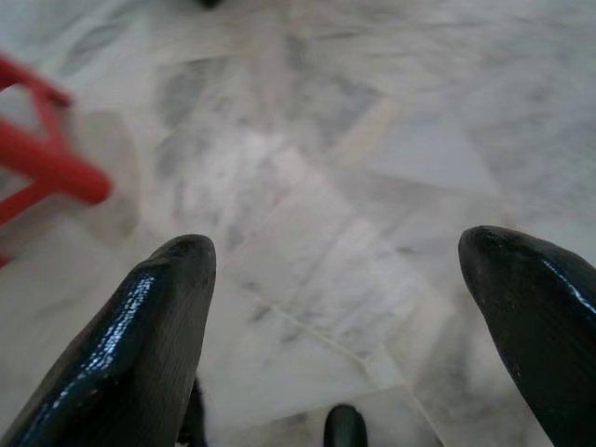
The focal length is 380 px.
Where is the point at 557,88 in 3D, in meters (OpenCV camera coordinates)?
(0.558, -0.280, 0.803)

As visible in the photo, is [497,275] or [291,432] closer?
[497,275]

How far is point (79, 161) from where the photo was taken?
807 millimetres

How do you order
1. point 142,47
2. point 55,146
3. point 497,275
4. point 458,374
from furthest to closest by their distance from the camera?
point 142,47 → point 55,146 → point 458,374 → point 497,275

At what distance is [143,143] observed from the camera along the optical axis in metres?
0.885

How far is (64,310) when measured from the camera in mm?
837

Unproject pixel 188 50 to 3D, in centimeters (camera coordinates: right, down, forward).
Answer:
(-26.5, -41.7, 93.1)

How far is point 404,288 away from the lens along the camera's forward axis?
676mm

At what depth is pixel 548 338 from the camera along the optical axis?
0.069 m

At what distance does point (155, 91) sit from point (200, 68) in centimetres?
12.5

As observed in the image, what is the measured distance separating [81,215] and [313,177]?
1.798ft

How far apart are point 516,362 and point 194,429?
2.358 feet

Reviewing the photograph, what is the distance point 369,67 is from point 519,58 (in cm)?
32.3

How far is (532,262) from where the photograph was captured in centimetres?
7.2

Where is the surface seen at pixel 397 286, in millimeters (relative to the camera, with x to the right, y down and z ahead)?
(181, 119, 679)

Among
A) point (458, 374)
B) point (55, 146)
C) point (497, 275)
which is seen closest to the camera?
point (497, 275)

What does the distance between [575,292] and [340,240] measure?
668mm

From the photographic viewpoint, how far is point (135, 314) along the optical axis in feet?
0.201

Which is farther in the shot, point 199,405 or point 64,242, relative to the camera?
point 64,242

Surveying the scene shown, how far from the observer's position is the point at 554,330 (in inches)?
2.64

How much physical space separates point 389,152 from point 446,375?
0.436 m

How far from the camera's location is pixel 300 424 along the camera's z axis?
0.651 m
